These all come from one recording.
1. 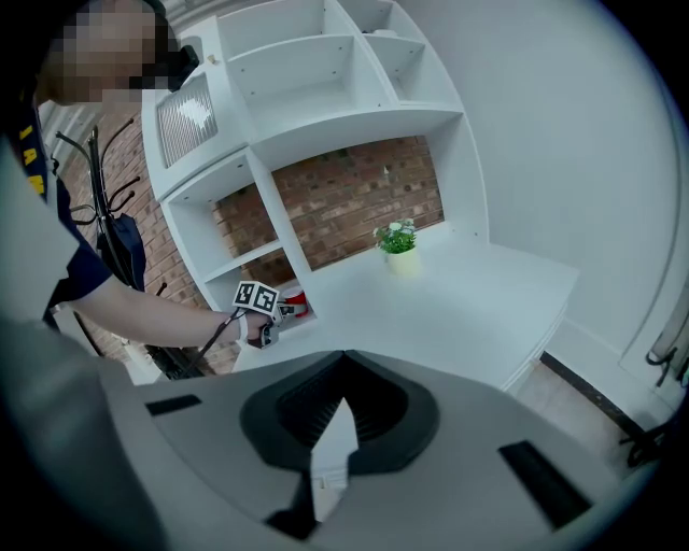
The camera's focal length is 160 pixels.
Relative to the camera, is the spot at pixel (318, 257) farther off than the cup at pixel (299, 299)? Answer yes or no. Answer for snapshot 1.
Yes.

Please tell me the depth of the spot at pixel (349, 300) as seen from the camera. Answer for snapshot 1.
0.511 m.

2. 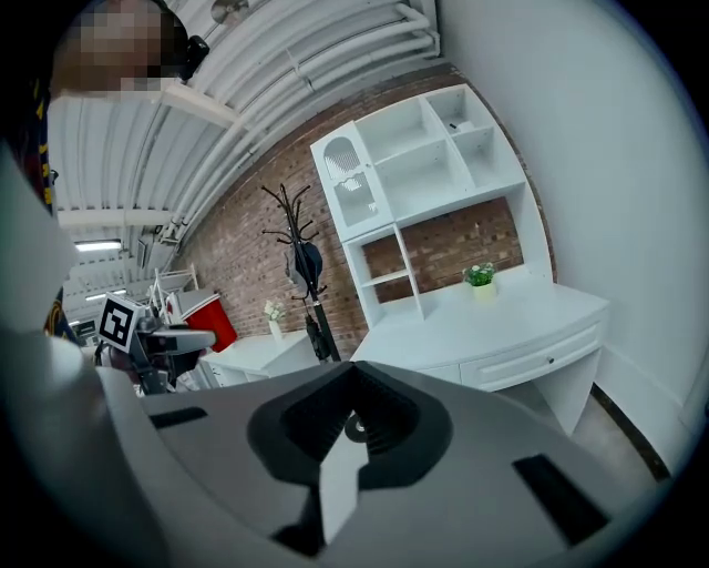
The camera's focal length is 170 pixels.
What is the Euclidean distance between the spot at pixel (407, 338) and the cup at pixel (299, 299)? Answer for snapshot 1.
0.324 m.

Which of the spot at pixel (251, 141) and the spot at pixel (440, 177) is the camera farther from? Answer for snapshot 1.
The spot at pixel (440, 177).

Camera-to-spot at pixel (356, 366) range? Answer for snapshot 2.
0.097 m.

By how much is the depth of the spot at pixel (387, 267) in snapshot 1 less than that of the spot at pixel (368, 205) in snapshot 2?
0.174 m.

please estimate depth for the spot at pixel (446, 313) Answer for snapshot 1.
0.341 m.

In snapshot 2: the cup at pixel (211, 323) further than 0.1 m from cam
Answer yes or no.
Yes.

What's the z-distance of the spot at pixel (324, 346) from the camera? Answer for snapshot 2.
0.958 m.

